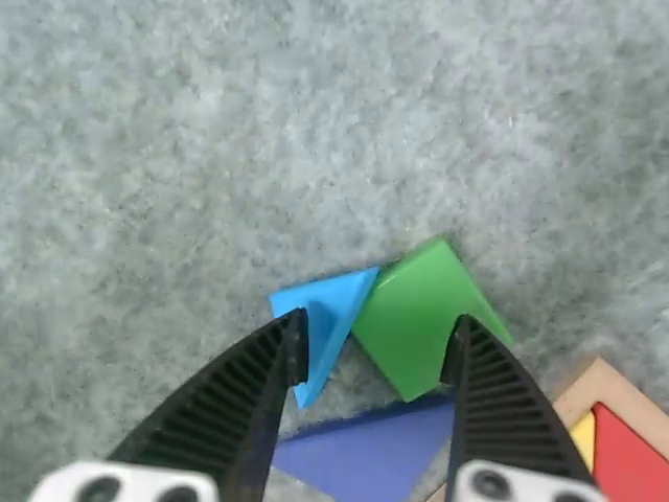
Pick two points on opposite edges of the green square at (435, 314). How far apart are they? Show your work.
Physical span ≈ 3.5 cm
Edges: (371, 358), (476, 287)
Span in the image = √((476 − 371)² + (358 − 287)²) = 127 px
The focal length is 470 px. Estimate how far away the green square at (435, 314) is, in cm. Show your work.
Distance = focal length × physical span / span in the image = 470 × 3.5 / 127 = 13.0 cm
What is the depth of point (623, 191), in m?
0.135
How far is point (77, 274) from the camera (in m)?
0.136
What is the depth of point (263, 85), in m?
0.129
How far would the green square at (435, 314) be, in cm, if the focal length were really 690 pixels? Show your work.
Distance = focal length × physical span / span in the image = 690 × 3.5 / 127 = 19.0 cm
